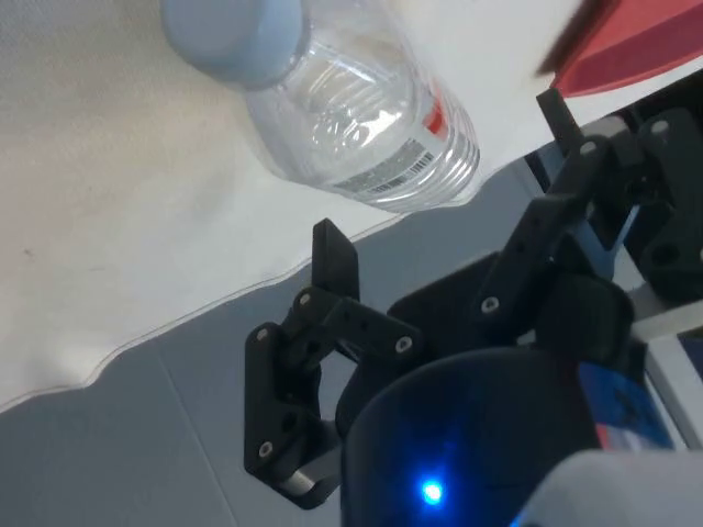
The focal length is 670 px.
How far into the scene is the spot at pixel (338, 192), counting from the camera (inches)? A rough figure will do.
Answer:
10 in
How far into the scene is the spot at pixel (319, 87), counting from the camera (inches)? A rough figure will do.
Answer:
7 in
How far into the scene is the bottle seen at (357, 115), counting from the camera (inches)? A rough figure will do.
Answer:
8 in
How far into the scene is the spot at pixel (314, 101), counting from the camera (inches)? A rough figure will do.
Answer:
8 in
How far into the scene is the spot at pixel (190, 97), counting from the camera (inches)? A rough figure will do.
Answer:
10 in
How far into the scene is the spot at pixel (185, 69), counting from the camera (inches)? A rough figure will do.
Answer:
9 in
